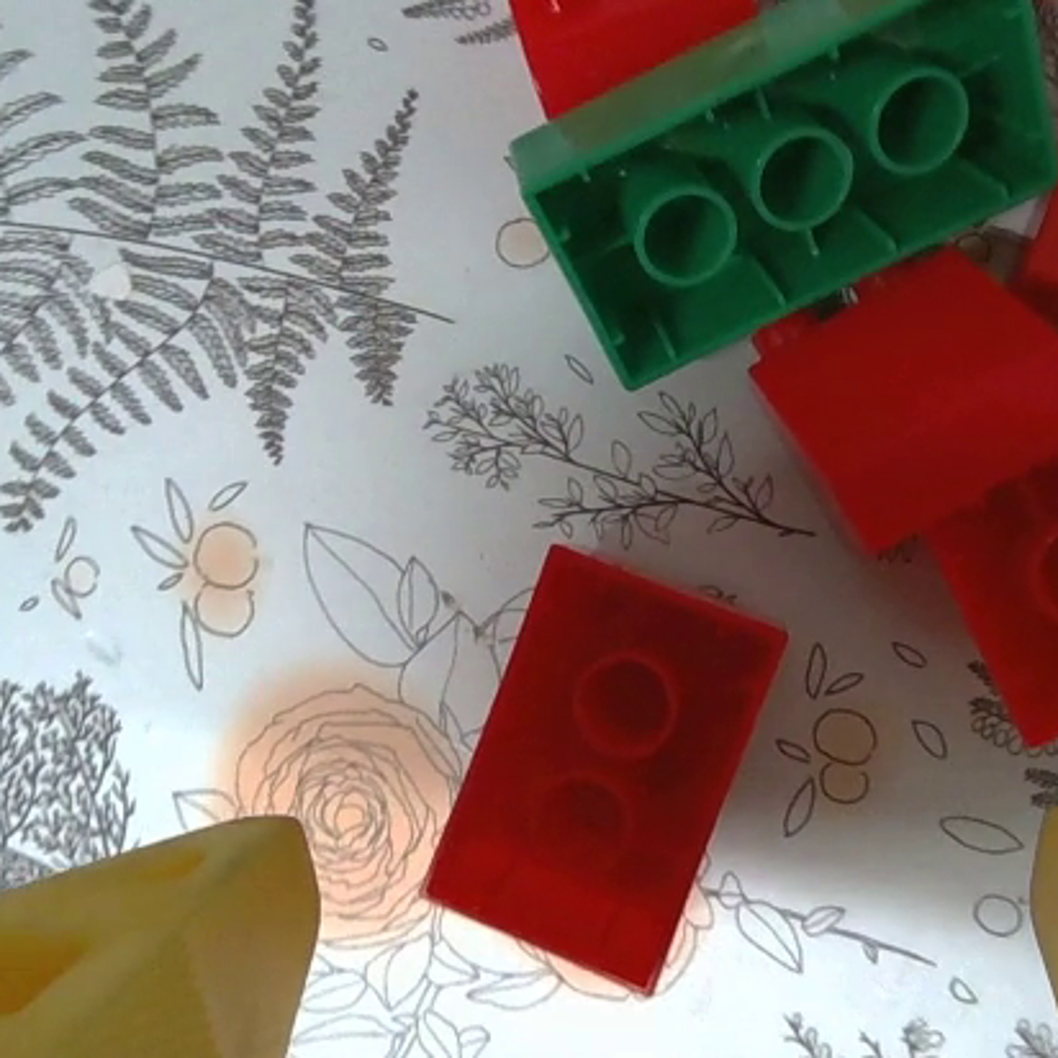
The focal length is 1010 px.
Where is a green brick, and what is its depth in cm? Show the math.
Pixel: (789, 150)
Edge pixels: (560, 269), (1039, 38)
Span in pixels = √((1039 - 560)² + (269 - 38)²) = 532 px
Actual span ≈ 6.3 cm
Depth = focal length × actual span / span in pixels = 1010 × 6.3 / 532 = 12.0 cm
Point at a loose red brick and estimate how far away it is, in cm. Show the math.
Pixel: (604, 766)
Edge pixels: (536, 947), (671, 588)
Span in pixels = √((671 - 536)² + (947 - 588)²) = 384 px
Actual span ≈ 4.7 cm
Depth = focal length × actual span / span in pixels = 1010 × 4.7 / 384 = 12.4 cm
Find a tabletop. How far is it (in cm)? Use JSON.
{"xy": [93, 504], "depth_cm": 15.7}
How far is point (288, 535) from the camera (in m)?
0.15
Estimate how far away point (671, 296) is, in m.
0.14
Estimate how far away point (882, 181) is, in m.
0.14
